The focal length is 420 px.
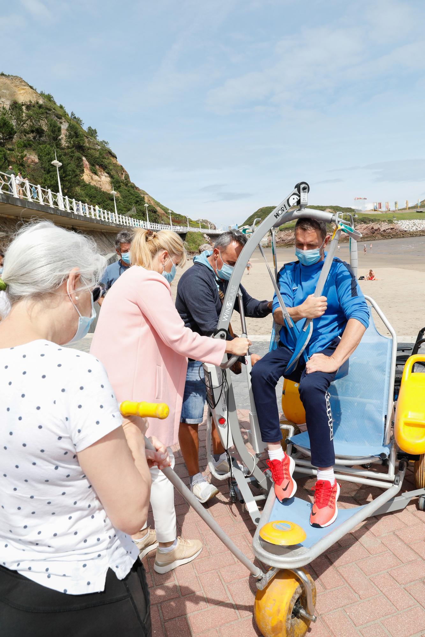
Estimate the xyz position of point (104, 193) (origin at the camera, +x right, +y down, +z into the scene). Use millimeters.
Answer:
(-16597, -19265, 64250)

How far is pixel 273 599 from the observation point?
6.74ft

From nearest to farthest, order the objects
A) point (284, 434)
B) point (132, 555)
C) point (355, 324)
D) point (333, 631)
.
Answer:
point (132, 555) → point (333, 631) → point (355, 324) → point (284, 434)

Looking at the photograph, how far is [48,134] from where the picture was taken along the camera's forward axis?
55.3 meters

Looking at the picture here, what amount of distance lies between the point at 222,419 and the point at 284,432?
88 centimetres

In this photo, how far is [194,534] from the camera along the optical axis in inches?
117

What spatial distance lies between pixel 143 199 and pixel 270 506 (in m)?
81.7

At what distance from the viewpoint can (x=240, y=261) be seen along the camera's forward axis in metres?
2.58

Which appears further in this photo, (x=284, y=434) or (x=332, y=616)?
(x=284, y=434)

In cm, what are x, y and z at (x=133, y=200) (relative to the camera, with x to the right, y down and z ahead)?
(-1392, -2077, 7338)

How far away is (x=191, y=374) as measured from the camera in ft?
10.6

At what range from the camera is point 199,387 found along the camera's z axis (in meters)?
3.25

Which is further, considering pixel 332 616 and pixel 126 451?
pixel 332 616

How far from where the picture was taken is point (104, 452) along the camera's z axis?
1.03 meters

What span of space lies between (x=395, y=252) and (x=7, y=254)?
47.8m

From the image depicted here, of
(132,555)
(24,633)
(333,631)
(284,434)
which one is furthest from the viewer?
(284,434)

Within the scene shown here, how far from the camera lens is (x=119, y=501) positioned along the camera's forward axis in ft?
3.55

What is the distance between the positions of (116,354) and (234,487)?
5.28 feet

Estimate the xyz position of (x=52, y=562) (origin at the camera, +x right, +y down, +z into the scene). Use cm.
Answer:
(-42, 64, 110)

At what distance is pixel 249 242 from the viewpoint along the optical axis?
256cm

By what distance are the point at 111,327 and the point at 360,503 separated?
229cm

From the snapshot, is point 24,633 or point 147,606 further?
point 147,606

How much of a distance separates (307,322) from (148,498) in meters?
1.86
